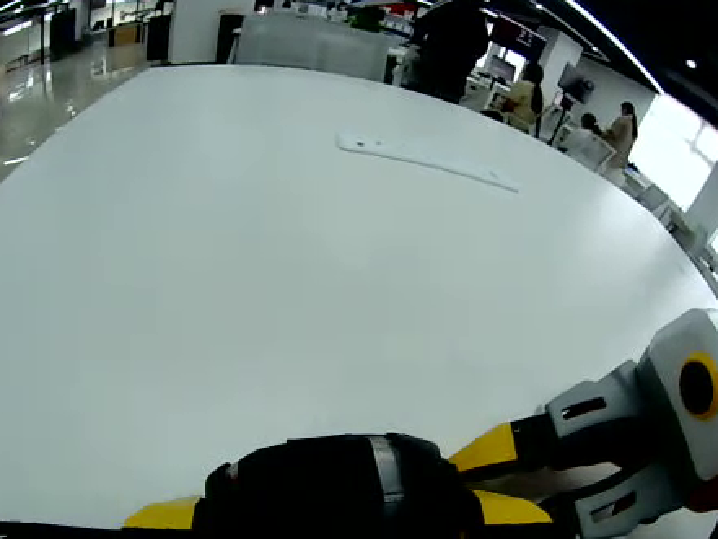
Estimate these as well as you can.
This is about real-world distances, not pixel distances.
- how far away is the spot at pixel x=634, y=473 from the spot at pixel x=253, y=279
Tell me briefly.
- They're about 259 mm apart.
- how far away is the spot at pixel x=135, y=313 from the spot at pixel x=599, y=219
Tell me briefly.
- They're about 838 mm apart.
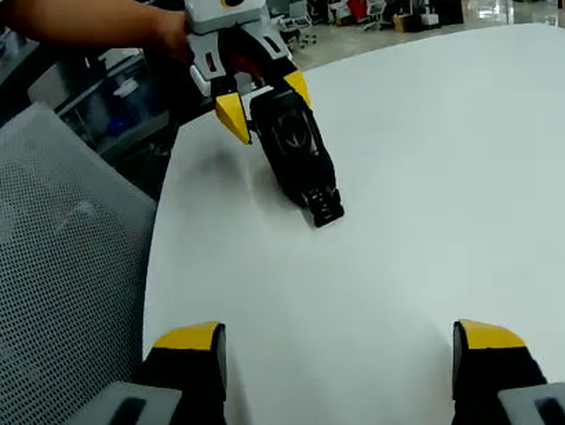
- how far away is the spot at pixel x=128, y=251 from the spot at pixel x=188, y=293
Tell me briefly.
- They're about 108 mm apart.
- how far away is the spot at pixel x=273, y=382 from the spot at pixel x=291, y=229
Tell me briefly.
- They're about 117 mm apart.
